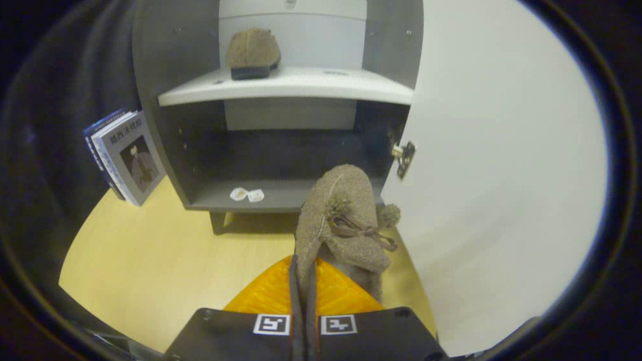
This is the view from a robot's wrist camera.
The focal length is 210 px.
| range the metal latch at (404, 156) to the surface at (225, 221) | 37.6 centimetres |
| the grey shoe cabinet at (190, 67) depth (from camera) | 25.0 centimetres |
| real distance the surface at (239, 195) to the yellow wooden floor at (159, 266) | 26.4 centimetres |
